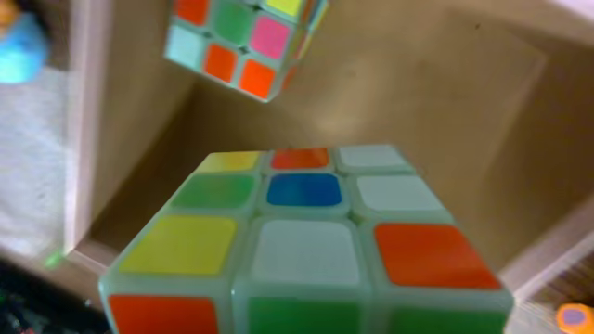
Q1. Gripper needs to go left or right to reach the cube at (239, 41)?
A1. Left.

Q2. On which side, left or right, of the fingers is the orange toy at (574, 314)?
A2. Right.

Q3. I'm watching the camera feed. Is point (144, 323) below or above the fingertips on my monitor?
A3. Below.

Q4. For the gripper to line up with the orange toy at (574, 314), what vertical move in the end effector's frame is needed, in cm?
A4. Down: 11.9 cm.

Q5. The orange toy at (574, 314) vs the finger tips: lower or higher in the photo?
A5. Lower.

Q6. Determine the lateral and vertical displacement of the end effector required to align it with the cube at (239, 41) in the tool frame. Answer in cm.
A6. Left: 2.5 cm, up: 6.6 cm.

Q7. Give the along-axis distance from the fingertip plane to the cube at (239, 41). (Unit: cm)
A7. ~7.5 cm.

